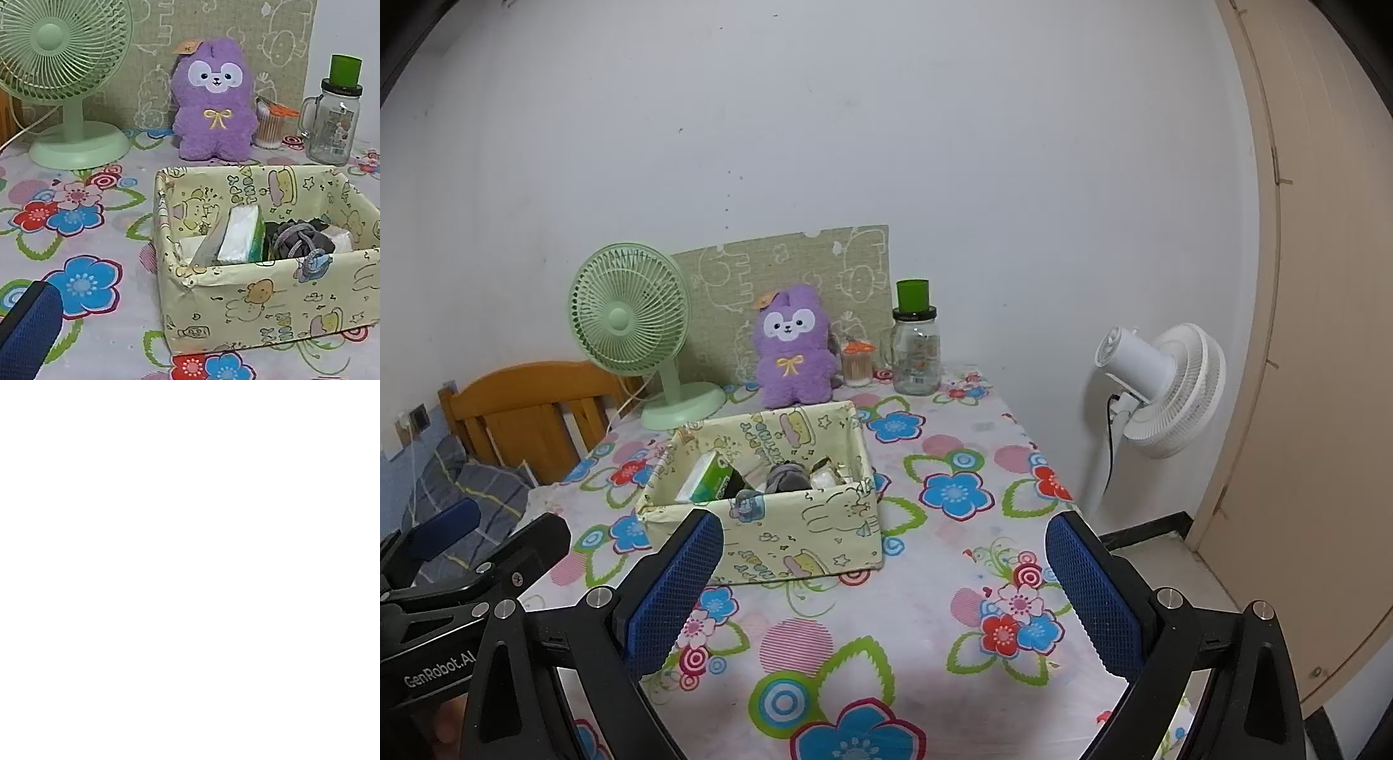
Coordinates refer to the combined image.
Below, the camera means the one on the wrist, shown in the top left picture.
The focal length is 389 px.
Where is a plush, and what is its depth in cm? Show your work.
Position in the image: (215, 106)
Edge pixels: (175, 101), (255, 99)
Span in pixels = sqrt((255 - 175)**2 + (101 - 99)**2) = 80 px
Real span ~ 13.6 cm
Distance = focal length * real span / span in pixels = 389 * 13.6 / 80 = 66.1 cm
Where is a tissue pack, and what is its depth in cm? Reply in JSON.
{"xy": [240, 235], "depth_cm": 27.9}
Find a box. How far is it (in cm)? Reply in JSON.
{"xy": [281, 302], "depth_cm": 27.7}
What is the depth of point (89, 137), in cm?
62.8
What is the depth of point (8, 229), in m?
0.420
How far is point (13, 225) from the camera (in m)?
0.429
